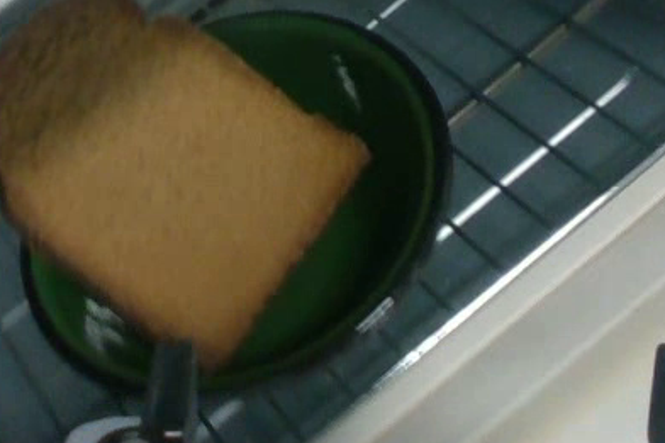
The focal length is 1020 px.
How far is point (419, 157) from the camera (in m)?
0.35
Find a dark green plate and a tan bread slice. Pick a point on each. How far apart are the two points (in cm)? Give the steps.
Dark green plate: pixel (341, 72), depth ~ 38.5 cm
Tan bread slice: pixel (138, 151), depth ~ 37.6 cm
Difference across the image ~ 8.1 cm
Depth difference = 38.5 - 37.6 = 0.9 cm
Straight-line distance = sqrt(difference across the image**2 + depth difference**2) = sqrt(8.1**2 + 0.9**2) = 8.1 cm
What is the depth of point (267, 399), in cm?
38.0
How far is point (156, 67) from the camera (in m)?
0.39
